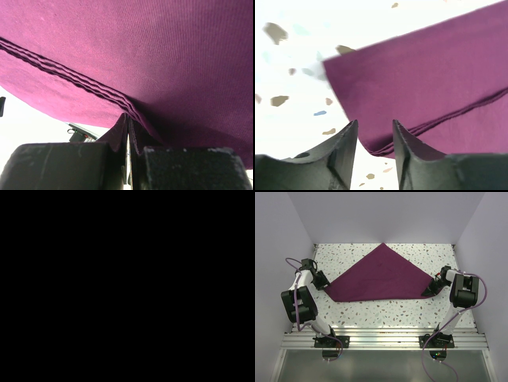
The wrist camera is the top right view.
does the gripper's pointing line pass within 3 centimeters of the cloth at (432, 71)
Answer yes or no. no
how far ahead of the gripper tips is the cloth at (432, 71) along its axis Something like 8 centimeters.
